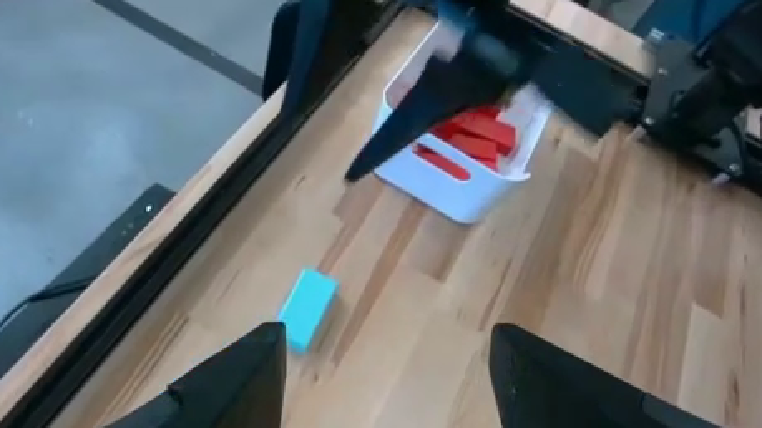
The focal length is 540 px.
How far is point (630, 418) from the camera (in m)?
0.068
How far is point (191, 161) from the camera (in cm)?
152.1
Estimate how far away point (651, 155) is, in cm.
61.7
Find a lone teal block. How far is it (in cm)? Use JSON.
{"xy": [309, 306], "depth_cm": 40.7}
